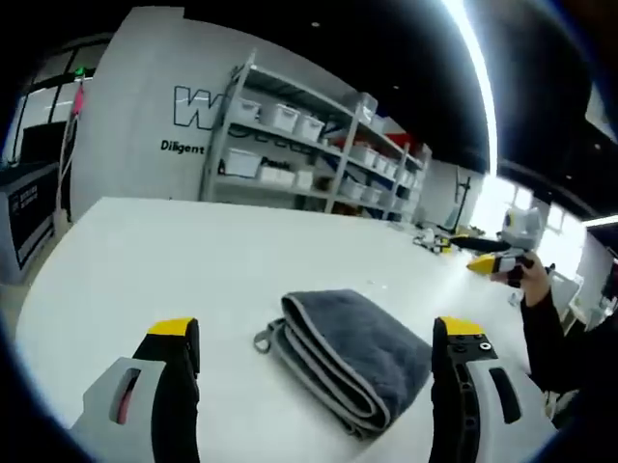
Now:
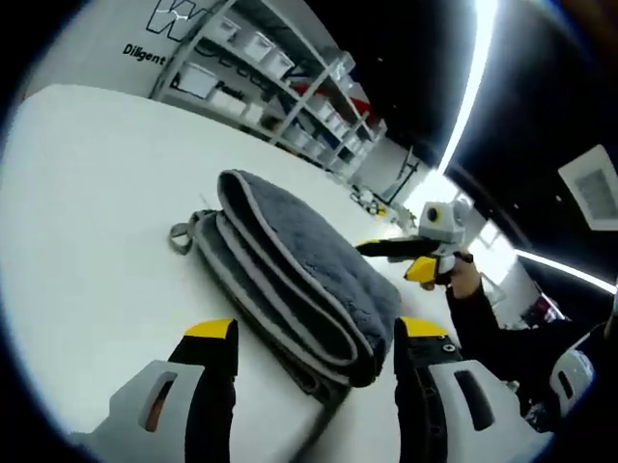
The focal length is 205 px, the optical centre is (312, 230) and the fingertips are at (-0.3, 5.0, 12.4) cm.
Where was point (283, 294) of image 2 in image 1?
[331, 377]
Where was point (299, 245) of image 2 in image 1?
[342, 343]
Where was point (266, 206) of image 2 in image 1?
[317, 317]
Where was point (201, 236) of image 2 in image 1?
[276, 342]
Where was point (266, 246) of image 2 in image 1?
[317, 347]
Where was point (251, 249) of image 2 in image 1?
[308, 349]
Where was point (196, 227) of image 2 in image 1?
[272, 335]
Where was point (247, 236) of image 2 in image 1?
[305, 341]
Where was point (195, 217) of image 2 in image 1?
[270, 327]
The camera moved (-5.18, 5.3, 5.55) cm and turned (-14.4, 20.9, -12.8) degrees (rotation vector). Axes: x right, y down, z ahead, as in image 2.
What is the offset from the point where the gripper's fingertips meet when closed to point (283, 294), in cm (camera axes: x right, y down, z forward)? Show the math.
Match in image 1: (331, 377)
Lens distortion: large, but it mostly cancels out here
With the camera's turn undone = (331, 377) rotated by (14.4, -20.9, 12.8) degrees = (232, 308)
Shift in x = 232 - 283 = -51 px
Pixels from centre = 232 - 312 = -80 px
Depth = (focal length · move right - pixels from centre · move ahead) / shift = (205 · (-5.18) - (-80) · 5.55) / (-51) = (-1061.9 - (-444)) / (-51) = -617.9 / (-51) = 12.1 cm
Right of the camera ≈ -1.8 cm
Down from the camera ≈ 3.9 cm
From the fingertips = (right, down, depth) - fingertips = (-1.8, 3.9, 12.1) - (-0.3, 5.0, 12.4) = (-1.5, -1.1, -0.3) cm
Between the fingers? maybe
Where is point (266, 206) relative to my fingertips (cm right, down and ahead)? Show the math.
Match in image 1: (317, 317)
Lens distortion: too large to triangulate
Estimated depth ≈ 15.3 cm
Right of the camera = (x - centre x) · depth / focal length = (266 - 312) · 15.3 / 205 = -3.4 cm
Down from the camera = (y - centre y) · depth / focal length = (206 - 230) · 15.3 / 205 = -1.8 cm
From the fingertips = (right, down, depth) - fingertips = (-3.4, -1.8, 15.3) - (-0.3, 5.0, 12.4) = (-3.1, -6.8, 2.9) cm
Between the fingers? no
